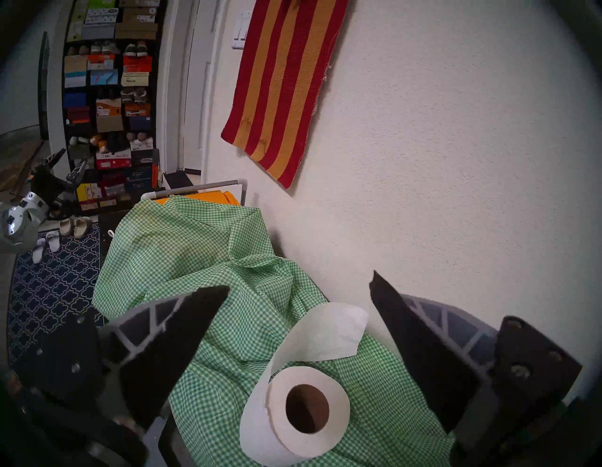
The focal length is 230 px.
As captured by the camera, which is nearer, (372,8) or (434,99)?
(434,99)

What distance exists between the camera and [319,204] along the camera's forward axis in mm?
510

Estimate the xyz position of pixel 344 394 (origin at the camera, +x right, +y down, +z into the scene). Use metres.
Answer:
(0.050, 0.178, 0.227)

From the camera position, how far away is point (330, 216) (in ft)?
1.61

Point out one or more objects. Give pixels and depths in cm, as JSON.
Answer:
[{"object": "roll", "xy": [300, 413], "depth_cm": 23.4}]

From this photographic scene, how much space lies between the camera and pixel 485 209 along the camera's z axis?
0.905ft

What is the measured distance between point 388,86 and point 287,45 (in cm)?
28.8

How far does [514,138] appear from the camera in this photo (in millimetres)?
232

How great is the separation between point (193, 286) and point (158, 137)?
1840 mm

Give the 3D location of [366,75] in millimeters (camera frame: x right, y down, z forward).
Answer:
(120, -264, 369)

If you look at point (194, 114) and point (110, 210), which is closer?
point (194, 114)

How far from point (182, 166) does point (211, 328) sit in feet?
5.59

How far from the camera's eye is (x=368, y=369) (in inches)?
13.90

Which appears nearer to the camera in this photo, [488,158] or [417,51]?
[488,158]

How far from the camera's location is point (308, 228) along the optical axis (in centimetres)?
55.3

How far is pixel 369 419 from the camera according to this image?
0.27m

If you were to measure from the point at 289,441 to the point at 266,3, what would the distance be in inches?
32.88

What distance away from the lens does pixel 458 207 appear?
0.30m
